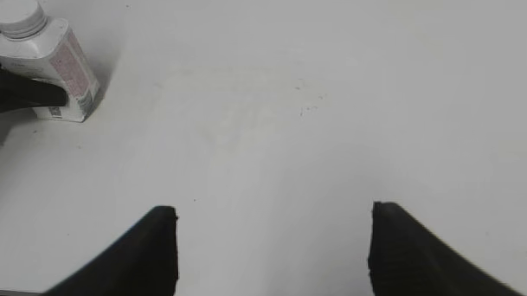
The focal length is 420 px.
how far till the fingertips are even with the bottle at (68,72)
In centimetres, please. Answer in JSON. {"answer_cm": 30.4}
In order to align with the bottle at (68,72), should the arm translate left or right? Answer in JSON. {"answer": "left"}
